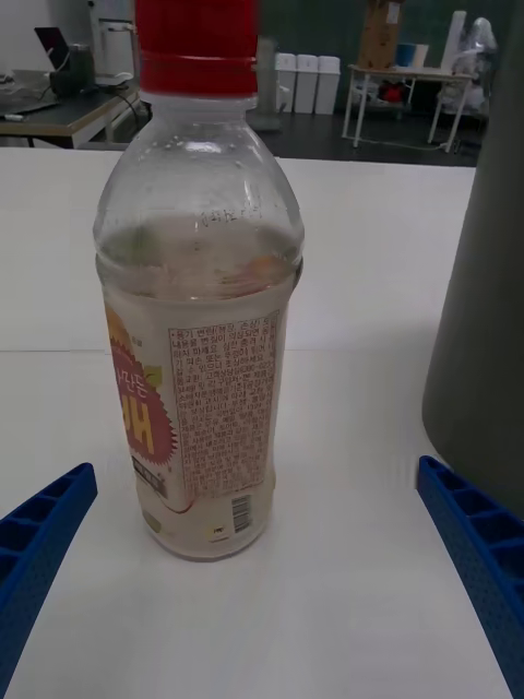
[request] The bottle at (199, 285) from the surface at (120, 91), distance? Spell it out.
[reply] Two hundred twenty-two centimetres.
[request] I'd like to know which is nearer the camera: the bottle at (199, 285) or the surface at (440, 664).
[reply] The bottle at (199, 285).
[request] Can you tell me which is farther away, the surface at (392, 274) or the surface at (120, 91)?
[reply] The surface at (120, 91).
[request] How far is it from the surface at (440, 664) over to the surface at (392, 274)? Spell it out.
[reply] Thirty-six centimetres.
